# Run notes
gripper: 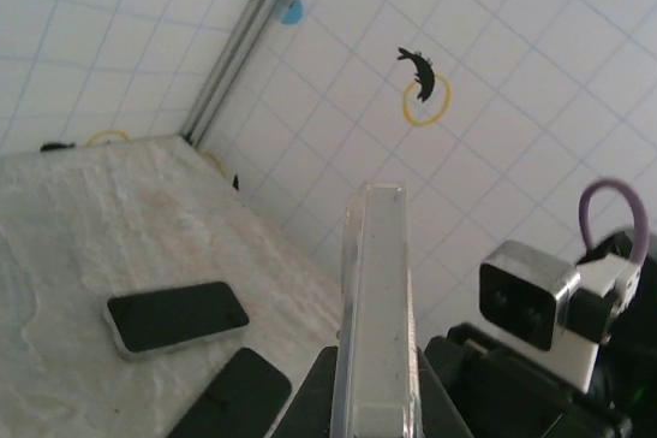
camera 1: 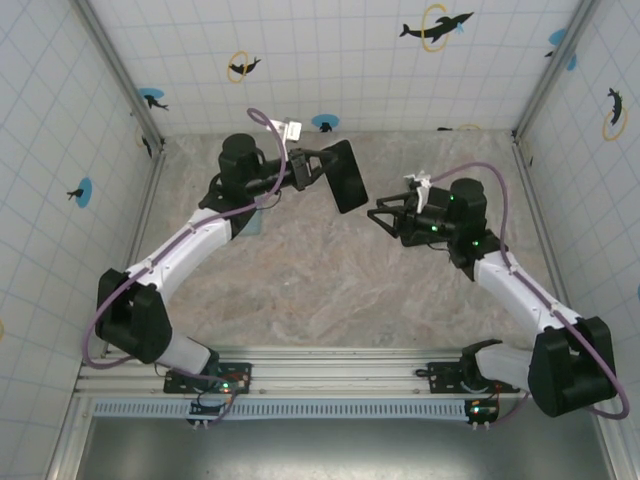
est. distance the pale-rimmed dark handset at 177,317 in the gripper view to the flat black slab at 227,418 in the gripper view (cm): 11.7
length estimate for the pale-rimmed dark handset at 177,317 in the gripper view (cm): 14.3
